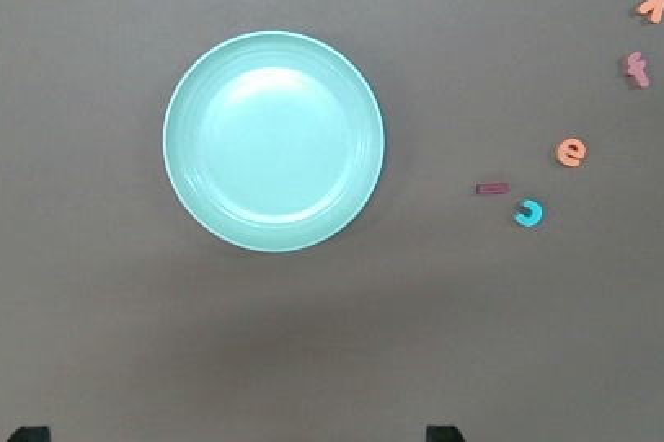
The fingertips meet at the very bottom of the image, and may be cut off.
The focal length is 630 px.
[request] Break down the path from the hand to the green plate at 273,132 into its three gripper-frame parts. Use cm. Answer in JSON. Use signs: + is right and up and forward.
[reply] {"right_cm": 0, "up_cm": 9, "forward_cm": 43}
